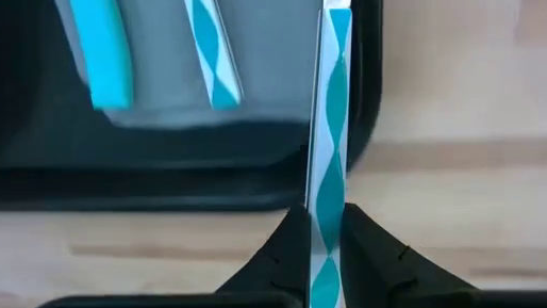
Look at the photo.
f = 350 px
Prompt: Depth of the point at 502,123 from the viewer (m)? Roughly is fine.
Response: roughly 0.16 metres

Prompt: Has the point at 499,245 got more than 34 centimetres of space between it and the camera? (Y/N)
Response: N

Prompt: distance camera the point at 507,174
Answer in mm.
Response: roughly 173 millimetres

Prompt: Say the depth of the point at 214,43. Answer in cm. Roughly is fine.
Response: roughly 16 centimetres

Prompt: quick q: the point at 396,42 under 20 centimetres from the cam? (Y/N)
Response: Y

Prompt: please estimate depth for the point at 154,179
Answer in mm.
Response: roughly 210 millimetres

